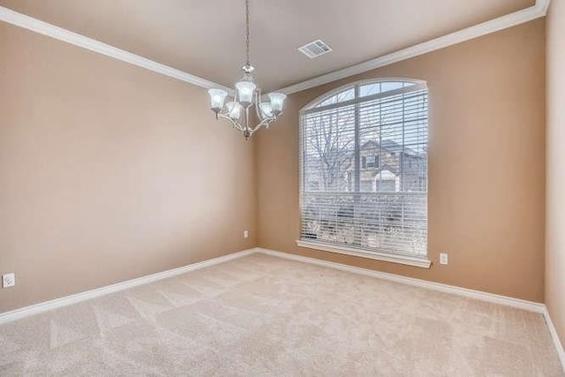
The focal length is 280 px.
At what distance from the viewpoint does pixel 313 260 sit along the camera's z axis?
4.30 metres

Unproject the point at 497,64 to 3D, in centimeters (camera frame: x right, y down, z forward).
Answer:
(215, -123, 278)

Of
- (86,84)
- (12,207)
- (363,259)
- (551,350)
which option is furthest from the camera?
(363,259)

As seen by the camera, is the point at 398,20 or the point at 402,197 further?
the point at 402,197

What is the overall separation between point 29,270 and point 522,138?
4863 mm

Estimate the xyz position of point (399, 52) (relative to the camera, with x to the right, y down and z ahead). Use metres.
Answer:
(1.41, -1.63, 3.34)

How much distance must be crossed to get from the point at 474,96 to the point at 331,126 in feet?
5.81

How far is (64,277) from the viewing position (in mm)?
2854

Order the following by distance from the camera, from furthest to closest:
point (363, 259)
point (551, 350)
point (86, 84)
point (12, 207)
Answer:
point (363, 259) → point (86, 84) → point (12, 207) → point (551, 350)

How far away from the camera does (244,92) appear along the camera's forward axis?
2223 millimetres

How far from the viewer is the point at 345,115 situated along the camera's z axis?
13.0 ft

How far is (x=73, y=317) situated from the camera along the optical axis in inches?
100

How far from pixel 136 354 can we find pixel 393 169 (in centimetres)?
322

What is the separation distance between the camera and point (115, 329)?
7.61 feet

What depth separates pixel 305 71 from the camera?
155 inches

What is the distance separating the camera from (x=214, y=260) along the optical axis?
14.1 feet

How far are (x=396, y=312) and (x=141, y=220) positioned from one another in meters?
3.06

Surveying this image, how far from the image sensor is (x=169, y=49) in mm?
3260

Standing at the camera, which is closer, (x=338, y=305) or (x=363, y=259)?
(x=338, y=305)

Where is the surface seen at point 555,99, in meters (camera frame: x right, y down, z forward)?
(2.11, -0.69, 2.15)

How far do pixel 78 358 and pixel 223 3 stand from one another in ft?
9.84

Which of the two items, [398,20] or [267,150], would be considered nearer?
[398,20]

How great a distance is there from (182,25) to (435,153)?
3.03 meters
